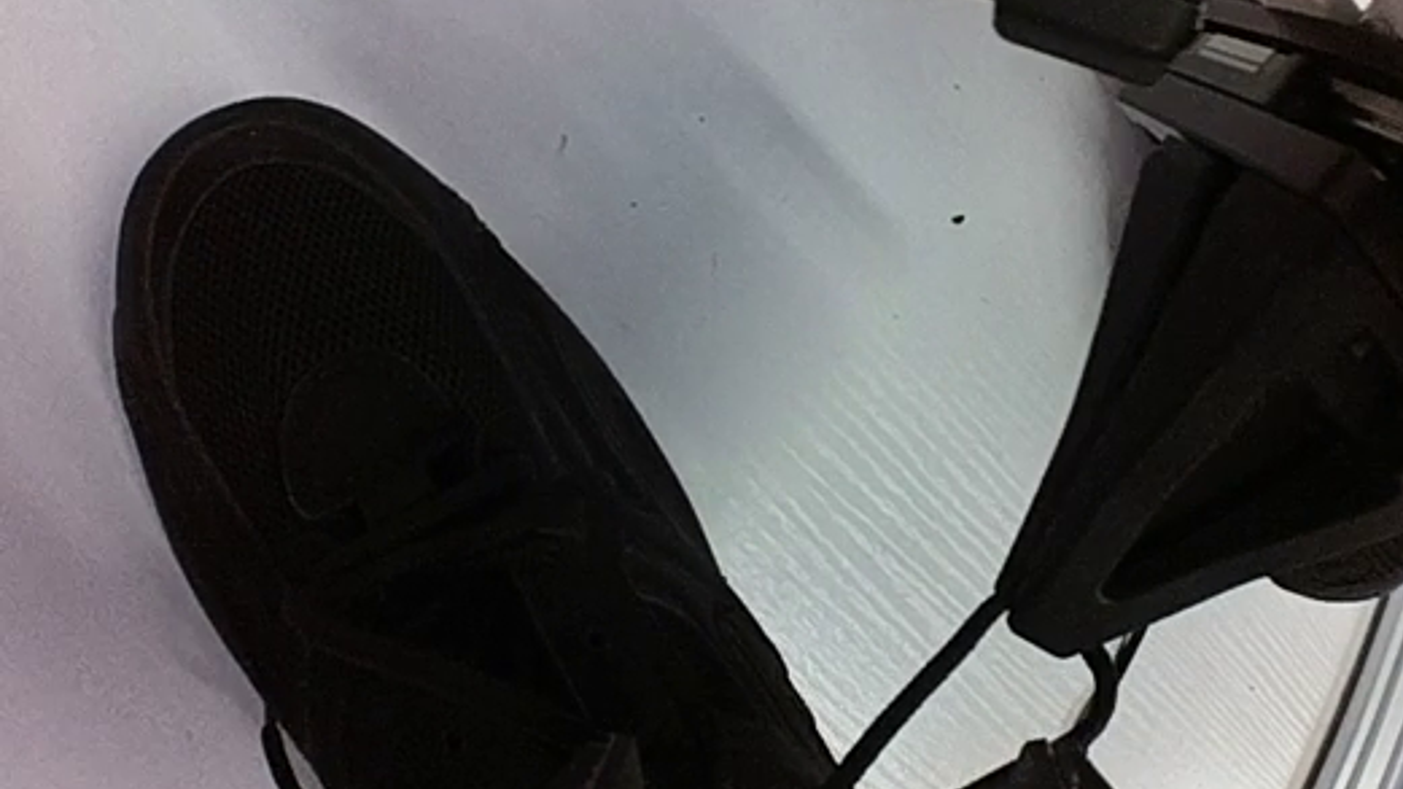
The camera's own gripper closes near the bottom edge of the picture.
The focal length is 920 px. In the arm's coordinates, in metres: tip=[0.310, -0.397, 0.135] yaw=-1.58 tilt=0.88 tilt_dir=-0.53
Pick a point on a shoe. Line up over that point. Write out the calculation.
Shoe: at (426, 518)
Spot straight below the gripper: (699, 725)
Gap right in the picture ≈ -0.040 m
Gap up in the picture ≈ 0.030 m
Picture right, in the arm's axes = (cos(yaw), sin(yaw)) = (cos(-1.58), sin(-1.58)) = (-0.009, -1.000)
Picture up, in the arm's axes = (-sin(yaw), cos(yaw)) = (1.000, -0.009)
Move = gap right * picture right + gap up * picture up = -0.040 * (-0.009, -1.000) + 0.030 * (1.000, -0.009) = (0.030, 0.040) m
Target = tip + move = (0.310, -0.397) + (0.030, 0.040) = (0.340, -0.357) m
Length of the move = sqrt(0.030^2 + 0.040^2) = 0.050 m
Lined up to begin with (within 0.02 m)? 0.050 >= 0.02, so no
